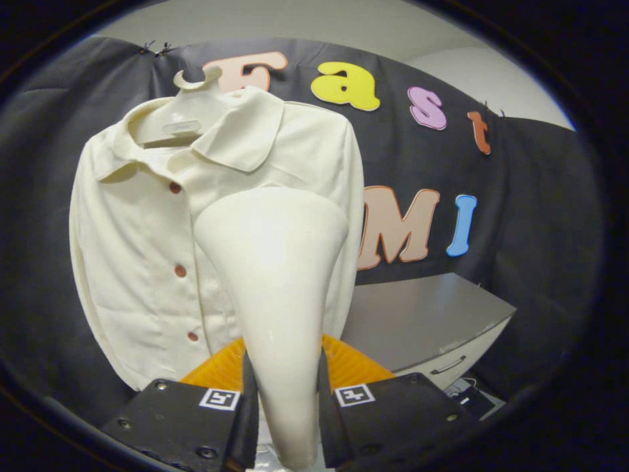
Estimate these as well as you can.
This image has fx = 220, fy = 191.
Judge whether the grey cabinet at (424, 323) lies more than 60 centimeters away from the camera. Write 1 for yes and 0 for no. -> 0
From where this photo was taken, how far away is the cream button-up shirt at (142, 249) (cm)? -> about 18 centimeters
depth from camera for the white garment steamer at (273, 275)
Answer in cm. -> about 10 centimeters
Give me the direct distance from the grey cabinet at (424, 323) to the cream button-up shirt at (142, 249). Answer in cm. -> about 52 centimeters
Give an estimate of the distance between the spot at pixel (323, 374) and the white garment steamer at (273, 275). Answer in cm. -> about 6 centimeters
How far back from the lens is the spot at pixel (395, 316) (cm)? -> about 42 centimeters
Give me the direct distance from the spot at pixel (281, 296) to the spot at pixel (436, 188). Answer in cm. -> about 77 centimeters
